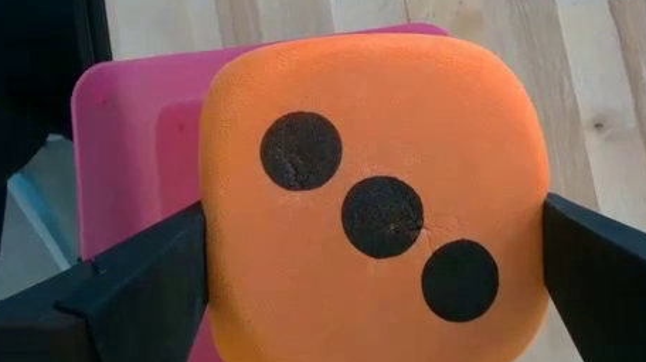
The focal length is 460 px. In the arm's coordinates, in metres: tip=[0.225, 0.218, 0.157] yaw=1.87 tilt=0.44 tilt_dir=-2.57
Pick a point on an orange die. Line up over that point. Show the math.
Orange die: pixel (373, 246)
Where the gripper would land: (386, 221)
Offset right in the picture ≈ -0.002 m
Offset up in the picture ≈ -0.004 m
Picture right, in the arm's axes = (cos(yaw), sin(yaw)) = (cos(1.87), sin(1.87)) = (-0.295, 0.956)
Picture up, in the arm's axes = (-sin(yaw), cos(yaw)) = (-0.956, -0.295)
Move = offset right × picture right + offset up × picture up = -0.002 × (-0.295, 0.956) + (-0.004) × (-0.956, -0.295) = (0.004, -0.001) m
New position = tip + move = (0.225, 0.218) + (0.004, -0.001) = (0.229, 0.217) m
Distance to move = √(0.004² + (-0.001)²) = 0.004 m
Lined up already (within 0.02 m)? 0.004 < 0.02, so yes
